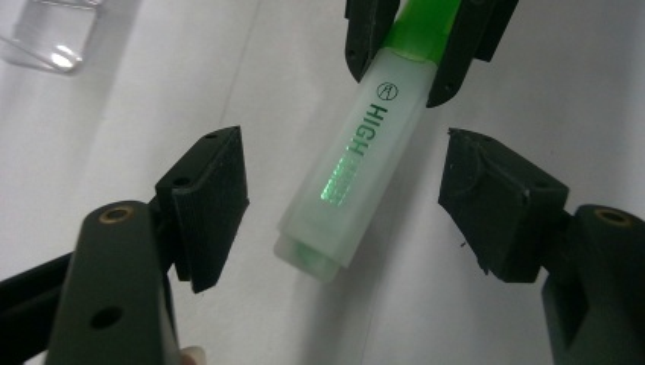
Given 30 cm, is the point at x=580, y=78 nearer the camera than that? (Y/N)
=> Y
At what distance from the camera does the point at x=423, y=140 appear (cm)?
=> 14.6 cm
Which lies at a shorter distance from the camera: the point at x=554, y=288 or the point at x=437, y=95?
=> The point at x=554, y=288
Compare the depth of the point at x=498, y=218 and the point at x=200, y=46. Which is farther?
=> The point at x=200, y=46
